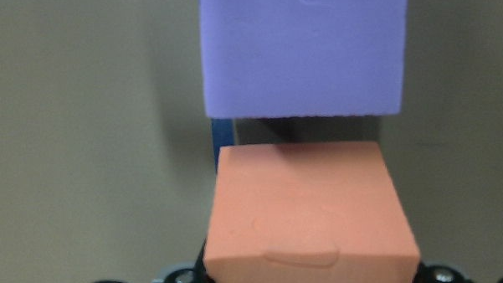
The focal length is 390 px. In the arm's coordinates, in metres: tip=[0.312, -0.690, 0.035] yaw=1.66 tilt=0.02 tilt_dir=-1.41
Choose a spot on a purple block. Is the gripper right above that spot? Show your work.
Purple block: at (306, 26)
Where the gripper would land: (302, 237)
Error right in the picture ≈ 0.000 m
Error up in the picture ≈ 0.080 m
Picture right, in the arm's axes = (cos(yaw), sin(yaw)) = (cos(1.66), sin(1.66)) = (-0.089, 0.996)
Picture up, in the arm's axes = (-sin(yaw), cos(yaw)) = (-0.996, -0.089)
Move = error right × picture right + error up × picture up = 0.000 × (-0.089, 0.996) + 0.080 × (-0.996, -0.089) = (-0.080, -0.007) m
New position = tip + move = (0.312, -0.690) + (-0.080, -0.007) = (0.232, -0.697) m
Length of the move = √((-0.080)² + (-0.007)²) = 0.080 m
Lined up (within 0.02 m)? 0.080 ≥ 0.02, so no
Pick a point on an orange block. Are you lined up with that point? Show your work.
Orange block: at (310, 228)
Where the gripper would land: (302, 237)
Error right in the picture ≈ 0.001 m
Error up in the picture ≈ 0.020 m
Picture right, in the arm's axes = (cos(yaw), sin(yaw)) = (cos(1.66), sin(1.66)) = (-0.089, 0.996)
Picture up, in the arm's axes = (-sin(yaw), cos(yaw)) = (-0.996, -0.089)
Move = error right × picture right + error up × picture up = 0.001 × (-0.089, 0.996) + 0.020 × (-0.996, -0.089) = (-0.020, -0.001) m
New position = tip + move = (0.312, -0.690) + (-0.020, -0.001) = (0.292, -0.691) m
Length of the move = √((-0.020)² + (-0.001)²) = 0.02002 m
Lined up (within 0.02 m)? 0.02002 ≥ 0.02, so no
